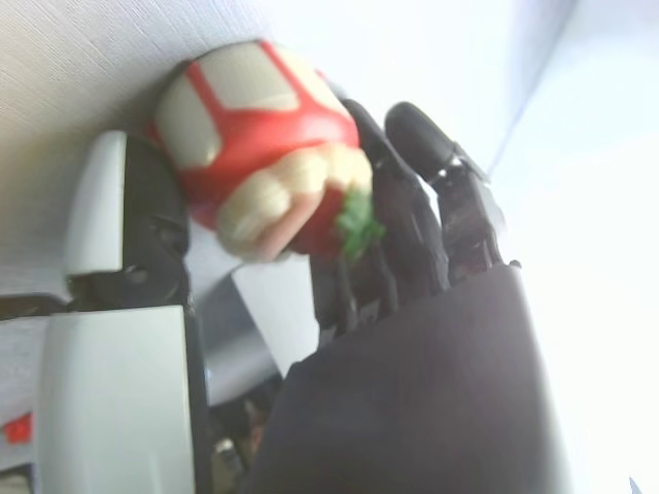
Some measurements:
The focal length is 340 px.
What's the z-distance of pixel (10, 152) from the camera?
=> 0.091m
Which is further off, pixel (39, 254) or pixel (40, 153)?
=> pixel (39, 254)
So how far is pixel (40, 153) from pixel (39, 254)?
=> 0.051m
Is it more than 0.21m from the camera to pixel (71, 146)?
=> no
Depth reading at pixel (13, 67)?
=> 0.076m
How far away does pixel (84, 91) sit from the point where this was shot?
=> 0.089m
